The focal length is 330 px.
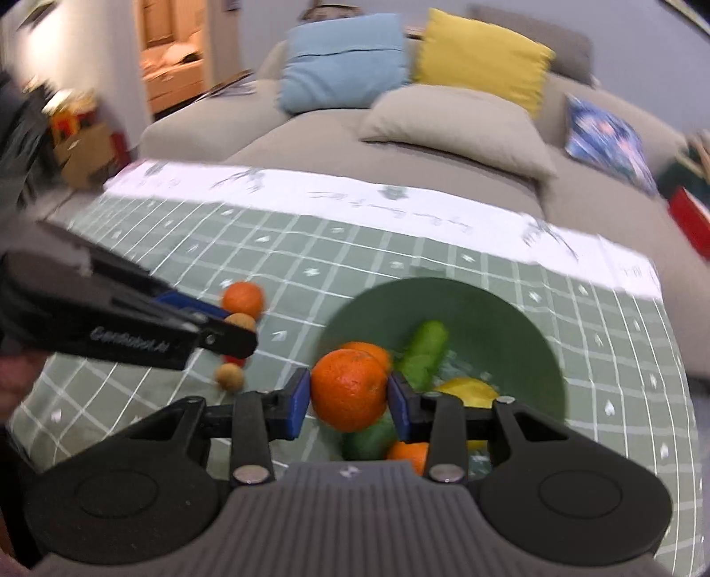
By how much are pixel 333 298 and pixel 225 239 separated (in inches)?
7.94

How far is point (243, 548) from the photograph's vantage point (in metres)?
0.036

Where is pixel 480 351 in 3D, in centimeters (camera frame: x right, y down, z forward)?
(12.3, 5.0, 29.8)

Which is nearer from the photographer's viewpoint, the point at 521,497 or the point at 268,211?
the point at 521,497

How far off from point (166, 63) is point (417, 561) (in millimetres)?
5304

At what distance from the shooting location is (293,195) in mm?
551

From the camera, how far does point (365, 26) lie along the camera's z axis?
0.871 metres

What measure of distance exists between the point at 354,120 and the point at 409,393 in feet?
2.959

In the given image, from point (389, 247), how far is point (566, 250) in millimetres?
309

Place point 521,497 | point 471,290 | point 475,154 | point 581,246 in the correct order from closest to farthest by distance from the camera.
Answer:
point 521,497 → point 471,290 → point 581,246 → point 475,154

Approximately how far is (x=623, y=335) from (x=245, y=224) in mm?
581

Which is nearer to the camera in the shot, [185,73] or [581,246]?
[581,246]

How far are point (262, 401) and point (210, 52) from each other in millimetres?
3233

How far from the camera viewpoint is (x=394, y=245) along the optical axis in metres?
0.456

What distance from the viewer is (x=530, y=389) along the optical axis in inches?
9.70

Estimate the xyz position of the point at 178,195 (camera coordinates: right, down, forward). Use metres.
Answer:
(-0.336, -0.200, 0.561)

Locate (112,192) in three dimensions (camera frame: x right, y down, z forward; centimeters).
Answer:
(-55.5, -24.8, 59.9)

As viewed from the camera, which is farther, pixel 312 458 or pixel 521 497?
pixel 312 458

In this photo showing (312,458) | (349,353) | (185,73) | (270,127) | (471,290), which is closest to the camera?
(349,353)

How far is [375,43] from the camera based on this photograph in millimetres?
869

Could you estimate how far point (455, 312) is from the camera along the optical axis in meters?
0.296

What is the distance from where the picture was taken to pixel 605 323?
359 mm

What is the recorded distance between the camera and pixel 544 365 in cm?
23.7
